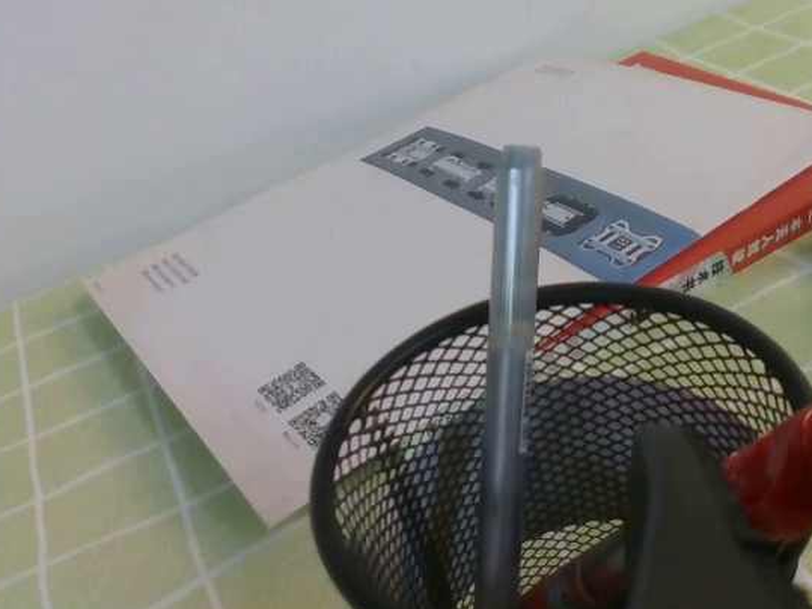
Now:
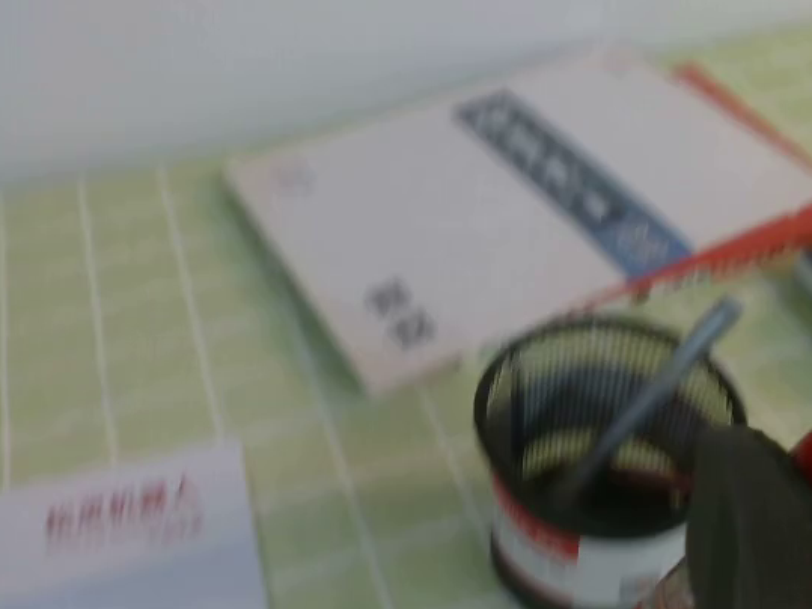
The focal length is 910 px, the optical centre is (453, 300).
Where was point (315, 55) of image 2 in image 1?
[184, 133]
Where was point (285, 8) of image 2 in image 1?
[129, 80]
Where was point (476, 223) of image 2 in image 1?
[402, 273]
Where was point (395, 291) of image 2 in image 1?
[298, 381]
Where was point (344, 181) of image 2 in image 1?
[232, 266]
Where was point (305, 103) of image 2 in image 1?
[187, 197]
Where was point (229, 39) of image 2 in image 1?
[69, 132]
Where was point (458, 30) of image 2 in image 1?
[355, 73]
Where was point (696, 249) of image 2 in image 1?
[700, 233]
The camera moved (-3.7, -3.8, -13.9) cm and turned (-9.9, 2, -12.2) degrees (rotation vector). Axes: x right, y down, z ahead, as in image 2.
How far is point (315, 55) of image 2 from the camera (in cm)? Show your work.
In image 1: (184, 133)
Lens distortion: small
With the camera's turn undone = (184, 133) rotated by (9.9, -2, 12.2) degrees = (195, -100)
Parallax in y = -100 - 55 = -155 px
Pixels from centre = -100 - 300 = -400 px
Depth = (focal length · move down - pixels from centre · move ahead) / parallax = (910 · (-3.8) - (-400) · (-13.9)) / (-155) = (-3458 - 5560) / (-155) = -9018 / (-155) = 58.2 cm
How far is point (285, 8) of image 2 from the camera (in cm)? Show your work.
In image 1: (129, 80)
Lens distortion: small
With the camera's turn undone = (129, 80) rotated by (9.9, -2, 12.2) degrees = (146, -173)
Parallax in y = -173 - 8 = -181 px
Pixels from centre = -173 - 300 = -473 px
Depth = (focal length · move down - pixels from centre · move ahead) / parallax = (910 · (-3.8) - (-473) · (-13.9)) / (-181) = (-3458 - 6574.7) / (-181) = -10032.7 / (-181) = 55.4 cm
